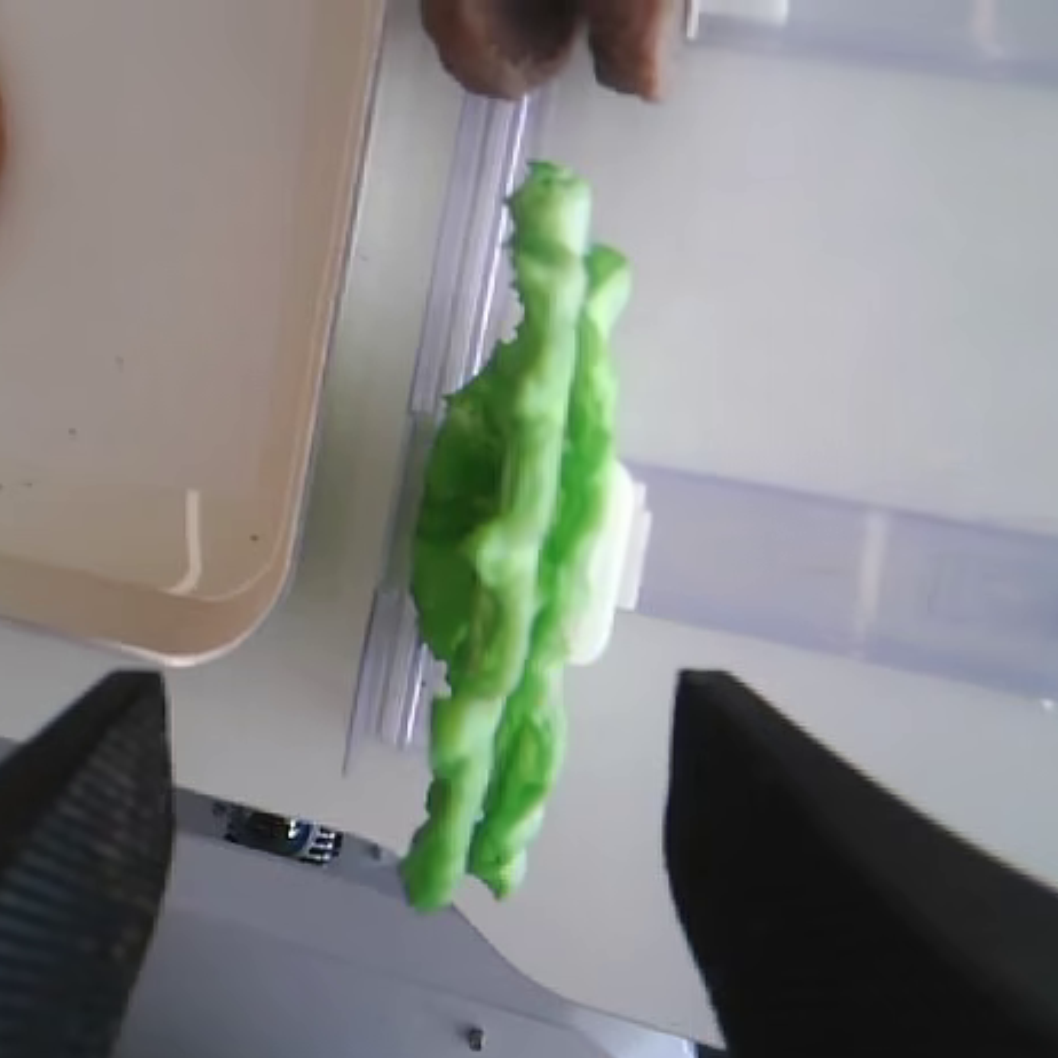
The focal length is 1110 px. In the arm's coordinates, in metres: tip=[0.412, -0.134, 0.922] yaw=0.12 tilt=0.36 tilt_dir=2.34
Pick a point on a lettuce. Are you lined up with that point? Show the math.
Lettuce: at (520, 575)
Where the gripper would land: (450, 698)
Gap right in the picture ≈ 0.009 m
Gap up in the picture ≈ 0.016 m
Picture right, in the arm's axes = (cos(yaw), sin(yaw)) = (cos(0.12), sin(0.12)) = (0.993, 0.120)
Picture up, in the arm's axes = (-sin(yaw), cos(yaw)) = (-0.120, 0.993)
Move = gap right · picture right + gap up · picture up = 0.009 · (0.993, 0.120) + 0.016 · (-0.120, 0.993) = (0.007, 0.017) m
Goal = tip + move = (0.412, -0.134) + (0.007, 0.017) = (0.419, -0.117) m
Distance to move = √(0.007² + 0.017²) = 0.018 m
Lined up (within 0.02 m)? 0.018 < 0.02, so yes
